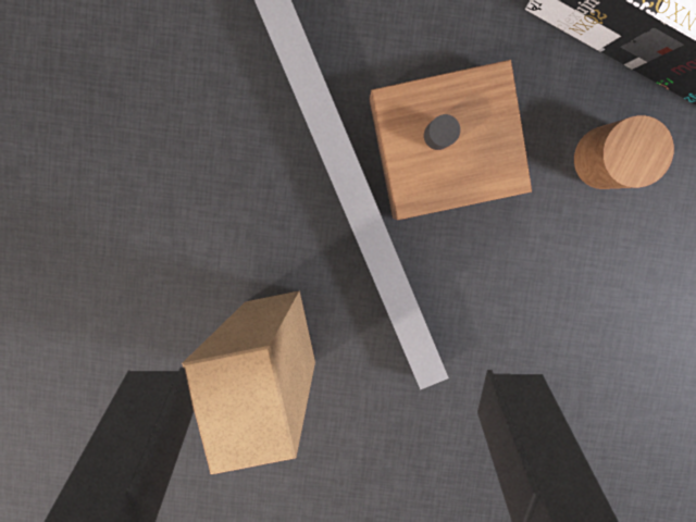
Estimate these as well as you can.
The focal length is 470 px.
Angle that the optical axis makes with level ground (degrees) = 83°
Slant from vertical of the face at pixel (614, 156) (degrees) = 90°
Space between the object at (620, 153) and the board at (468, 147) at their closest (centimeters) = 3.0 centimetres
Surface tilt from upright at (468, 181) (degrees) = 90°
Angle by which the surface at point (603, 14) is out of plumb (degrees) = 0°
